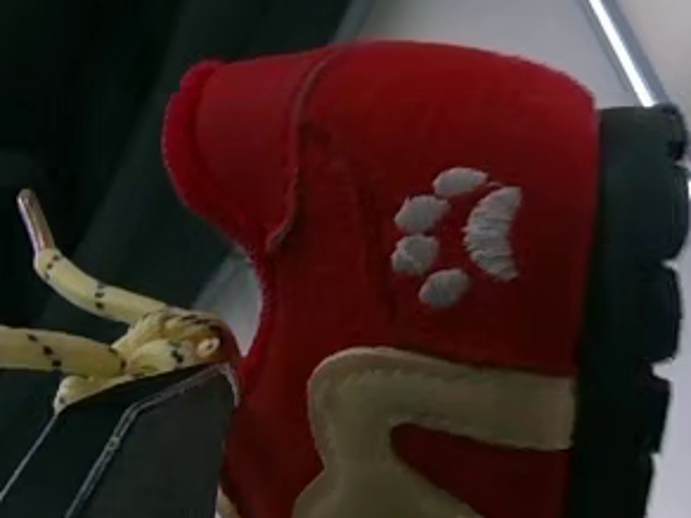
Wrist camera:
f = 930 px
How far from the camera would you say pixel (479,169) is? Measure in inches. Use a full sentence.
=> The depth of pixel (479,169) is 4.6 inches.
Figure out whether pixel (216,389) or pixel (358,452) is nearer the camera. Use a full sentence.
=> The nearer to the camera, of pixel (358,452) and pixel (216,389), is pixel (216,389).
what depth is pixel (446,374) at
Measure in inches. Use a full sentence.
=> Pixel (446,374) is at a depth of 4.8 inches.
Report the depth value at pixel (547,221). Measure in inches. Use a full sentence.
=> The camera depth at pixel (547,221) is 4.5 inches.
